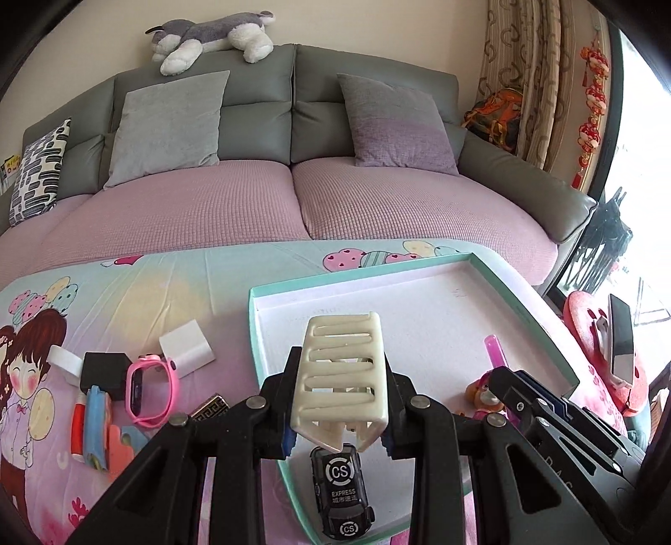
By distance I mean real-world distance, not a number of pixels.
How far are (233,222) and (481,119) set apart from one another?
1.303 m

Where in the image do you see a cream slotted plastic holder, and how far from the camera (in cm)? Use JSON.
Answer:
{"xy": [342, 369], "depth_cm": 8.7}

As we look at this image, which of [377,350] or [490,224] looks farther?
[490,224]

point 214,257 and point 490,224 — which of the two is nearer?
point 214,257

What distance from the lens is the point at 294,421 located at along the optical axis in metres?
0.074

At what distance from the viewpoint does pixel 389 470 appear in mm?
152

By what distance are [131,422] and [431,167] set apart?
0.949 meters

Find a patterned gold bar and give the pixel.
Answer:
(210,411)

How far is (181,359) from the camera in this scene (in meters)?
0.183

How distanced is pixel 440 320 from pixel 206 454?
0.255 meters

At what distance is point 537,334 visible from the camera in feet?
0.751

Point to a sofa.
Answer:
(294, 197)

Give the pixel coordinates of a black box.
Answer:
(105, 371)

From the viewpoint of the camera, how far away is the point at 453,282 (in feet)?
1.019

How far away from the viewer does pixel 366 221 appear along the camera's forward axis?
0.461m

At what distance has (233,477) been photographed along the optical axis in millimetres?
46

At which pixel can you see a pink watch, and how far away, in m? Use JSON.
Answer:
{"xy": [149, 390], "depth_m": 0.173}

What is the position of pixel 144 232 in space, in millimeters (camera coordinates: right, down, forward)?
(-340, -102, 363)

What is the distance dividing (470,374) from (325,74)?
103.4 centimetres

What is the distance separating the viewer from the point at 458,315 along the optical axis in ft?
0.886

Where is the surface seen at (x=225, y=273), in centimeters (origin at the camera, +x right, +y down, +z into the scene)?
(-13.3, -1.9, 29.5)

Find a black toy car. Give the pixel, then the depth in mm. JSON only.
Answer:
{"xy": [342, 491], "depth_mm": 120}

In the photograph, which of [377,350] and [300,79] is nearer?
[377,350]
